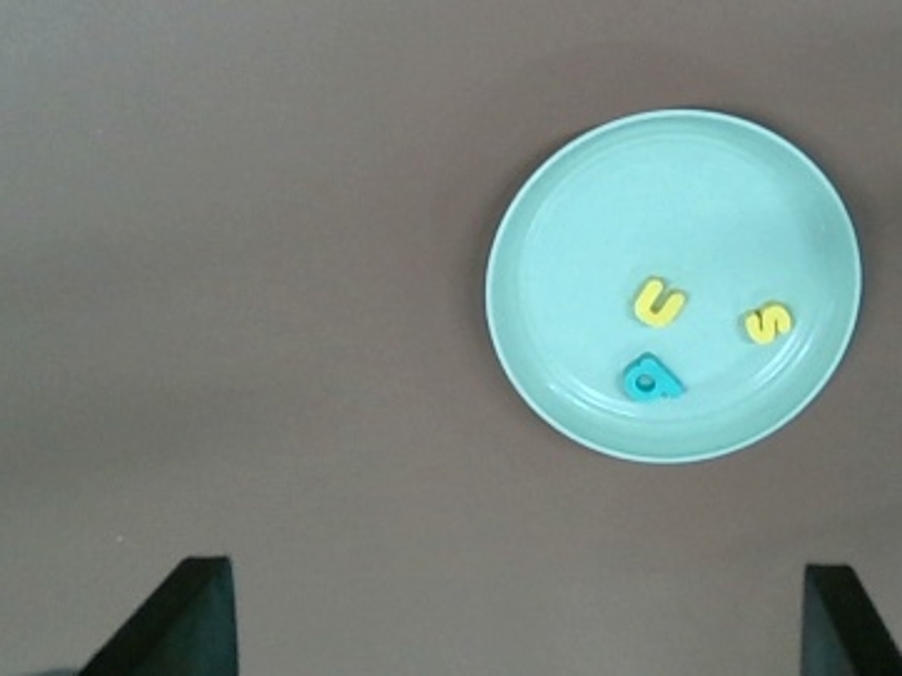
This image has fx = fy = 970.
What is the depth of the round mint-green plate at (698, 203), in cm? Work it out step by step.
Physical size: about 19.7 cm
Opposite edges: (544, 416), (803, 157)
Size in pixels = sqrt((803 - 544)^2 + (416 - 157)^2) = 366 px
Depth = focal length * physical size / size in pixels = 970 * 19.7 / 366 = 52.2 cm
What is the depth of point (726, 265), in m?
0.53
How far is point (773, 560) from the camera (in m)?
0.58
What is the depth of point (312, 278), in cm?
52.5
